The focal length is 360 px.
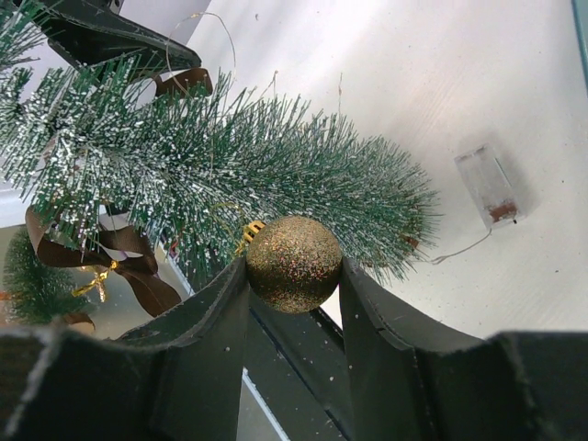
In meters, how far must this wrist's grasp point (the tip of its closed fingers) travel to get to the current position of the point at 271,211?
0.069

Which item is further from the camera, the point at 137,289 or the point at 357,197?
the point at 357,197

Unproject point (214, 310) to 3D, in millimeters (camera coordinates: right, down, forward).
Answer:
(-21, 22, 89)

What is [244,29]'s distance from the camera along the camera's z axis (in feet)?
1.985

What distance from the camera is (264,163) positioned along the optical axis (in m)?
0.215

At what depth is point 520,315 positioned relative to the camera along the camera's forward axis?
12.04 inches

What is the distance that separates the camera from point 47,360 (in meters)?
0.032

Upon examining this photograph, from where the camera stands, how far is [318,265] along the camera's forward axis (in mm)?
130

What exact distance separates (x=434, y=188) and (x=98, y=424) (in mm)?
374

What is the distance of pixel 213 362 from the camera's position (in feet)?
0.248

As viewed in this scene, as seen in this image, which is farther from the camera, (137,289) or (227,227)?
(137,289)

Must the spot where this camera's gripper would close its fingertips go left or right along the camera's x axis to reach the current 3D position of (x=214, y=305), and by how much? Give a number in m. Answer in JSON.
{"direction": "left", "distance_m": 0.020}

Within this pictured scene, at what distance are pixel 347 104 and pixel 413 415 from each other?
0.439 m

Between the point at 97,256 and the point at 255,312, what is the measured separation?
0.942 feet

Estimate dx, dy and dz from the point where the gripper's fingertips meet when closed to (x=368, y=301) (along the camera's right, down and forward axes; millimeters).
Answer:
(20, 4, -55)

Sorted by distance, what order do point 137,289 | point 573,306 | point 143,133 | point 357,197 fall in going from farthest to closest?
1. point 573,306
2. point 357,197
3. point 137,289
4. point 143,133

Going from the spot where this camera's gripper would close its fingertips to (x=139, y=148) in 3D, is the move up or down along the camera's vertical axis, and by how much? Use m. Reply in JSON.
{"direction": "up", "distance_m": 0.054}

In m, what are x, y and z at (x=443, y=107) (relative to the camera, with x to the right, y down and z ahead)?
(0.156, -0.124, 0.383)

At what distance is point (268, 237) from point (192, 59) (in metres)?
0.188

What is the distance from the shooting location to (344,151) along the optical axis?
26.1cm

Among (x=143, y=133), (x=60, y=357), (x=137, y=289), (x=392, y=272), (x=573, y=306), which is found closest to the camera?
(x=60, y=357)

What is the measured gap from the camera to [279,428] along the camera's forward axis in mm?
412

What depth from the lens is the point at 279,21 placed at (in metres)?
0.561

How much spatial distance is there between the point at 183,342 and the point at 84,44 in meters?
0.258

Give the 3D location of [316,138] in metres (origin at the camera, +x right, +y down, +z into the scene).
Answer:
(0.013, -0.058, 0.245)

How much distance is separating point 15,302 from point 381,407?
2.716 ft

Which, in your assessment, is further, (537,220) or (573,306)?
(537,220)
